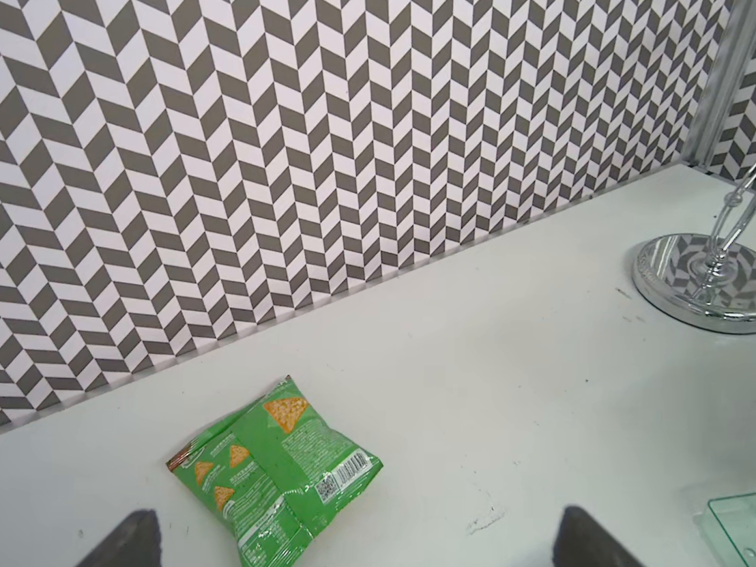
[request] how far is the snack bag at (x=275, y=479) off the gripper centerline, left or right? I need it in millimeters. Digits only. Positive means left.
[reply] +42
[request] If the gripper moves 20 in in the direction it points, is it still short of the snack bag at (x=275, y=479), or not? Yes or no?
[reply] no
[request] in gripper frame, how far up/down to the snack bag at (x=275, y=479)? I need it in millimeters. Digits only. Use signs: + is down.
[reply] +223
